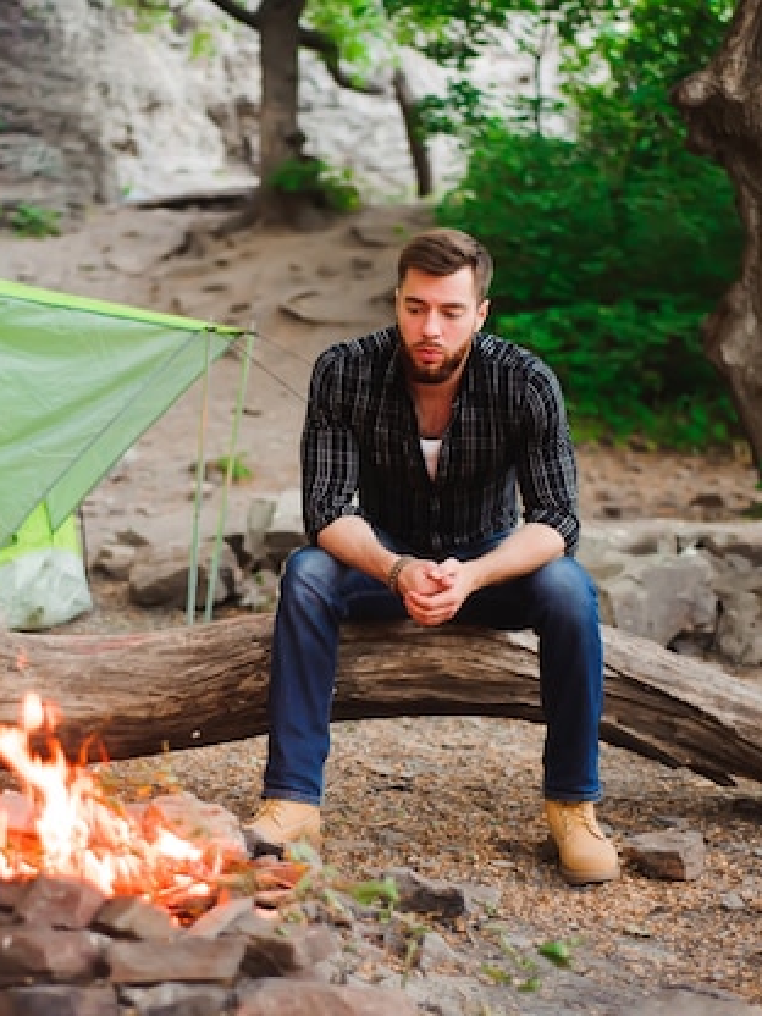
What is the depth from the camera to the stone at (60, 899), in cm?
262.5
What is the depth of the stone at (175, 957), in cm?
255.9
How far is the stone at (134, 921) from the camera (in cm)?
263.5
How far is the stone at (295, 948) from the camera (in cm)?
266.0
